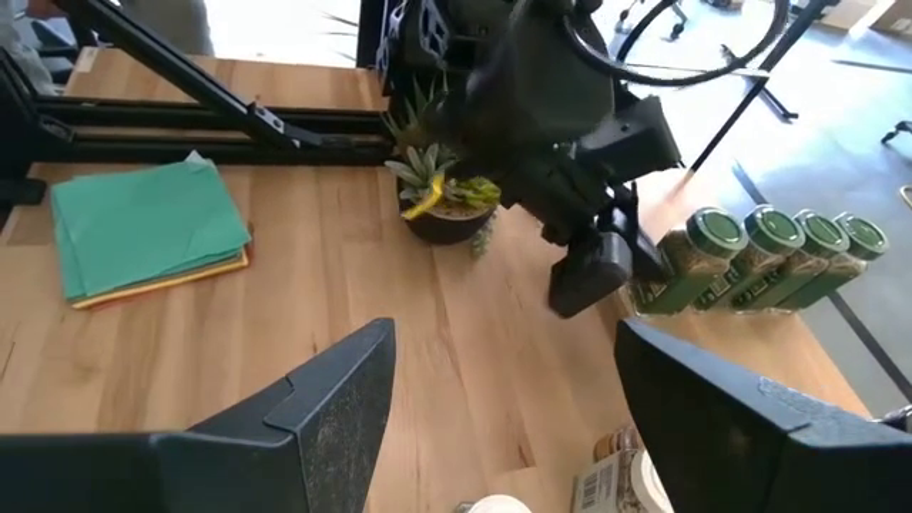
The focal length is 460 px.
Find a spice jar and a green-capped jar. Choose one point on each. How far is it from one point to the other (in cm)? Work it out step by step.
Spice jar: pixel (805, 264), depth ≈ 37.9 cm
Green-capped jar: pixel (774, 232), depth ≈ 36.3 cm
Offset across the image ≈ 4.5 cm
Depth offset = 37.9 - 36.3 = 1.6 cm
Distance = √(offset across the image² + depth offset²) = √(4.5² + 1.6²) = 4.8 cm
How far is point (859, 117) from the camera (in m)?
2.86
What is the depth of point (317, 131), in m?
0.52
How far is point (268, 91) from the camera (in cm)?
55.6
